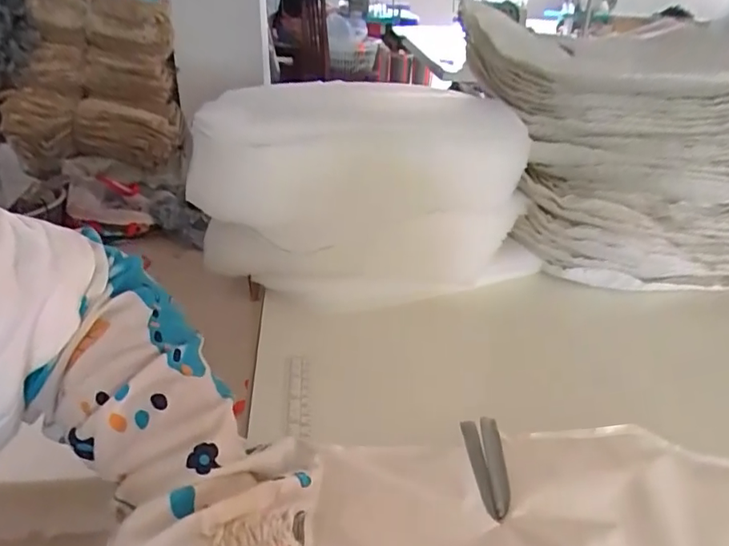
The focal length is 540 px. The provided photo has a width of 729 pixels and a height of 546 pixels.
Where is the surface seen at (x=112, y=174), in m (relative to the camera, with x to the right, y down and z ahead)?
(-1.108, -0.435, 2.394)

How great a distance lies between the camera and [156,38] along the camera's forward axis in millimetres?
2336

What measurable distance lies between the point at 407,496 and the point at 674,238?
0.36 meters

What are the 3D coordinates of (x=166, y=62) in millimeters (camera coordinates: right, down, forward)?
(-894, -948, 2453)

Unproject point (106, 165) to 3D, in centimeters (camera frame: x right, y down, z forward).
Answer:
(-112.6, -47.1, 237.9)

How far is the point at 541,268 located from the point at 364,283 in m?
0.20

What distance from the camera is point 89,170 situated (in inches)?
90.77

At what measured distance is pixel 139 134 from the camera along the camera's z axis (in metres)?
2.38

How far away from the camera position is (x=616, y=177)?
51.7 cm

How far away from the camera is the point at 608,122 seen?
46.7 centimetres

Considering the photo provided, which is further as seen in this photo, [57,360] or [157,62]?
[157,62]

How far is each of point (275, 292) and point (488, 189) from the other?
22.3 cm

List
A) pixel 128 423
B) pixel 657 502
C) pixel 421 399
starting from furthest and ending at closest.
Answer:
pixel 421 399 → pixel 657 502 → pixel 128 423

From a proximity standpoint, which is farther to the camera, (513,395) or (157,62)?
(157,62)

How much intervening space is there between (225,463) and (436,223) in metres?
0.33

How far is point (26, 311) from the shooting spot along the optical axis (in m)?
0.26

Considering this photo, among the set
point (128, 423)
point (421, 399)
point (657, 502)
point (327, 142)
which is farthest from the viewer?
point (421, 399)

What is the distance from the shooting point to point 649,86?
0.45 meters

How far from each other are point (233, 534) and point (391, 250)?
13.38 inches

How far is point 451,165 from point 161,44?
2358mm

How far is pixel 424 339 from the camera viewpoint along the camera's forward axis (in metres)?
0.55

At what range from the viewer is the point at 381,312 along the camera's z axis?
522 millimetres
